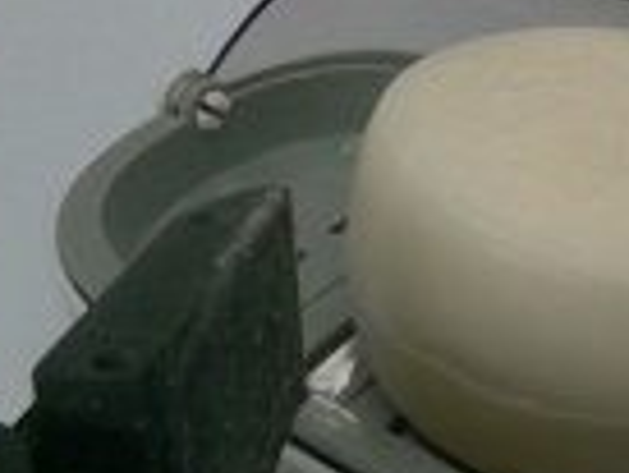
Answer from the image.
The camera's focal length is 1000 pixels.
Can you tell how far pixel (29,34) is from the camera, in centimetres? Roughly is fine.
Estimated at 27 cm.

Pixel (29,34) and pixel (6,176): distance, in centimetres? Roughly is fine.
Straight line: 4 cm.

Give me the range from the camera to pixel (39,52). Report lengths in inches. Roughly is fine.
Maybe 10 in.

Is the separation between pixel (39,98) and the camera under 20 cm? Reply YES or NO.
NO

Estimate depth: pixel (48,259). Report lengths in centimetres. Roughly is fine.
Around 23 cm.

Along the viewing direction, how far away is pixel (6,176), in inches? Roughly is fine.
Roughly 10 in.

